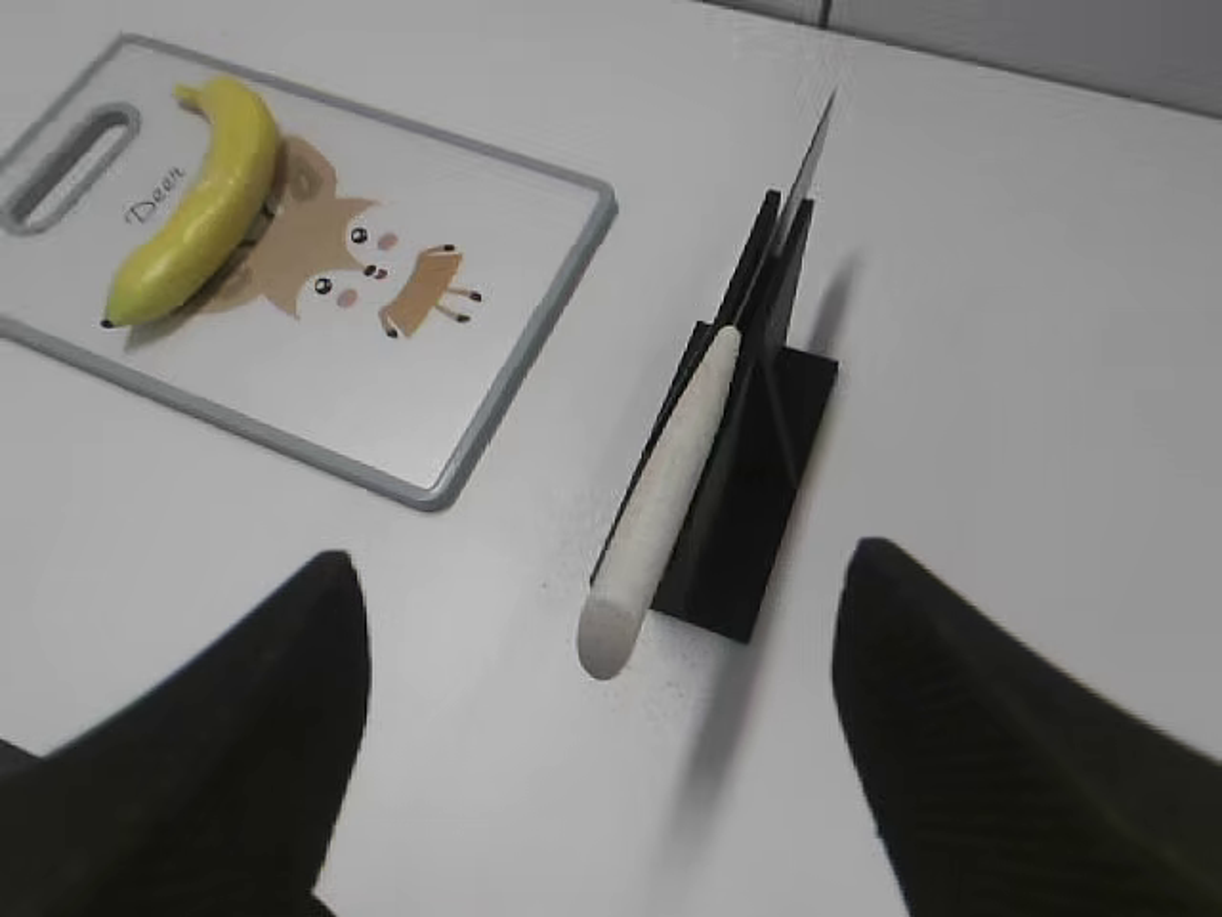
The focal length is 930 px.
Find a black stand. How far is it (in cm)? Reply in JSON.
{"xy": [722, 554], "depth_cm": 44.2}
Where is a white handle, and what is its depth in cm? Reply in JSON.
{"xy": [642, 543], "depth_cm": 29.3}
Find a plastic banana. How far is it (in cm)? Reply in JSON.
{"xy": [201, 234], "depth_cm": 51.0}
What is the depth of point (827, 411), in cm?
48.0
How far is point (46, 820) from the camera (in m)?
0.07
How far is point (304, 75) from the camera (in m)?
0.61
